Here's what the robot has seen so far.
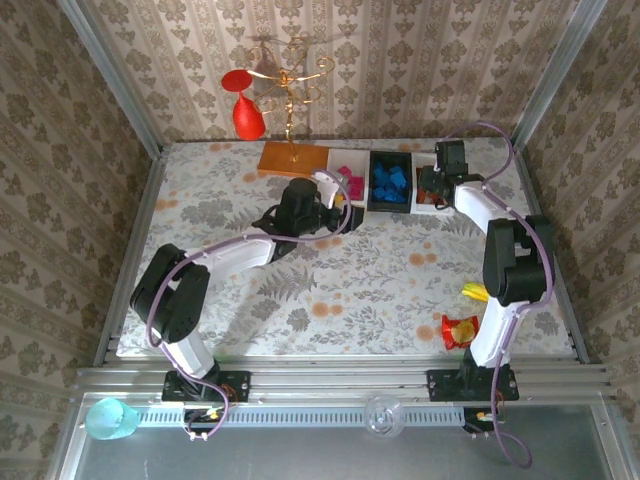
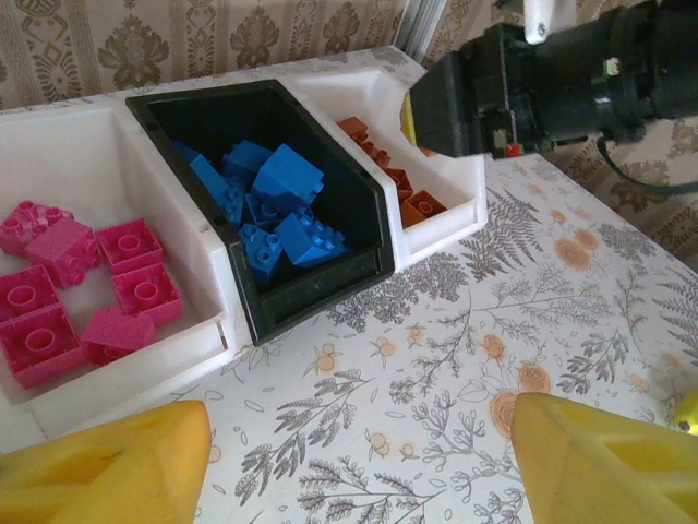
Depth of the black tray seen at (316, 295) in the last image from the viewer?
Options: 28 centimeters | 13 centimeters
28 centimeters
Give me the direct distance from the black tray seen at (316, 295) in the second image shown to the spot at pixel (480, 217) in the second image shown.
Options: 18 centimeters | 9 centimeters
18 centimeters
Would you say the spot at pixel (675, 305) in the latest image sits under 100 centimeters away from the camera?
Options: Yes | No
Yes
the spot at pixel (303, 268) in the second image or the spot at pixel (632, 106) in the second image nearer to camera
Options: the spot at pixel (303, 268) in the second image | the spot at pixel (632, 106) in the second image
the spot at pixel (632, 106) in the second image
